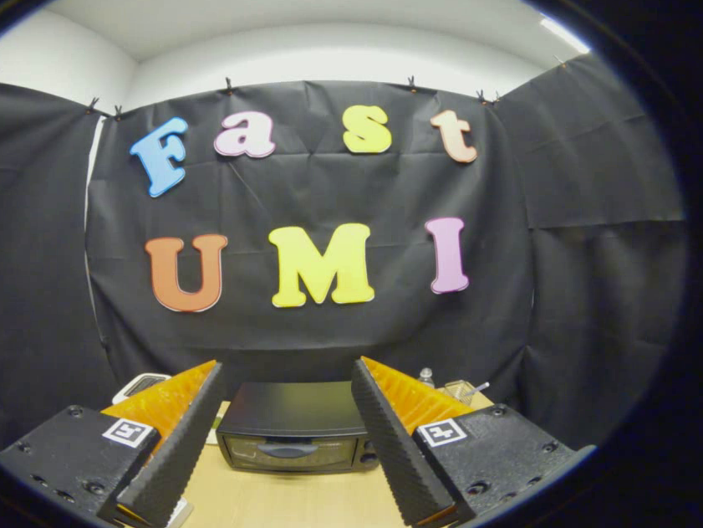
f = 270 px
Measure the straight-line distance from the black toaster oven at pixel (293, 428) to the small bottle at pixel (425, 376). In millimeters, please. 366 mm
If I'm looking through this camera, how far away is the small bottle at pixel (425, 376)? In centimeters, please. 63.2 cm
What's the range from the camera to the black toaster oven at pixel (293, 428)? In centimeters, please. 43.1 cm
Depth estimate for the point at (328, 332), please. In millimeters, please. 894 mm
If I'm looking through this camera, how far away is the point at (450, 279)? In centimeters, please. 97.7 cm
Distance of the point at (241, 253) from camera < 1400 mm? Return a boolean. true
